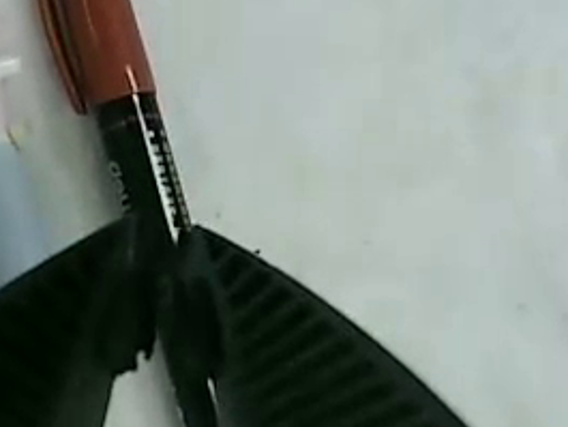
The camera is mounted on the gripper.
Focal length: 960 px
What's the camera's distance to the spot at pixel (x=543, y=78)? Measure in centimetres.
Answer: 19.6 centimetres.
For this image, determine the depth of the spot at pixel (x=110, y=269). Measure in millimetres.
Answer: 121 millimetres.
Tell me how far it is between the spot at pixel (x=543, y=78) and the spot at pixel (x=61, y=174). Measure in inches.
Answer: 3.8 inches.
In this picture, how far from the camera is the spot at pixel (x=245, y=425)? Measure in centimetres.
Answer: 9.9 centimetres.
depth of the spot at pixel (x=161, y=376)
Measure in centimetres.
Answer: 17.6 centimetres.
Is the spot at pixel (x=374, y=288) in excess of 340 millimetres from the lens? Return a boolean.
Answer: False
